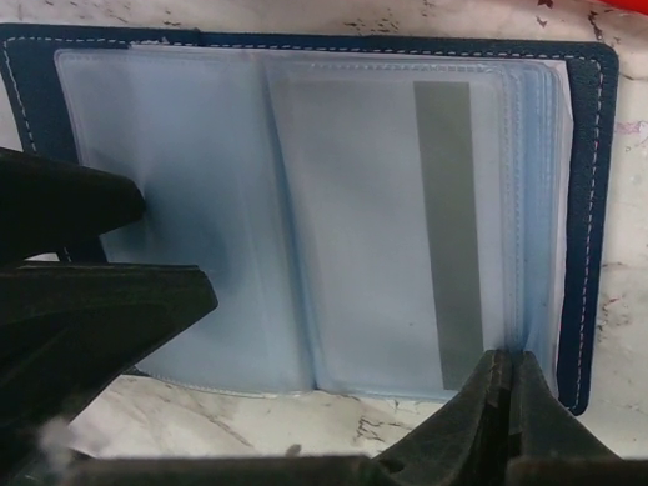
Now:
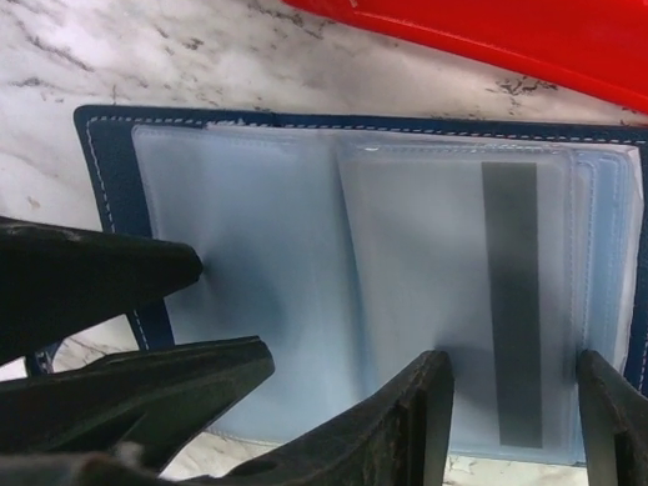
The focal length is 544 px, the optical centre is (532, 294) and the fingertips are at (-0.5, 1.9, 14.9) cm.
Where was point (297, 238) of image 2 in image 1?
[232, 168]
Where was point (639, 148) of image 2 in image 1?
[567, 62]
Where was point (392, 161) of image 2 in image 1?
[323, 81]
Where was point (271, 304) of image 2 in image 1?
[211, 240]
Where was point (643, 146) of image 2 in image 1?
[571, 61]
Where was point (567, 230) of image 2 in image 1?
[501, 154]
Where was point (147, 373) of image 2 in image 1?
[62, 282]
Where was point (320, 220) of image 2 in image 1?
[253, 148]
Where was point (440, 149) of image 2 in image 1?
[369, 66]
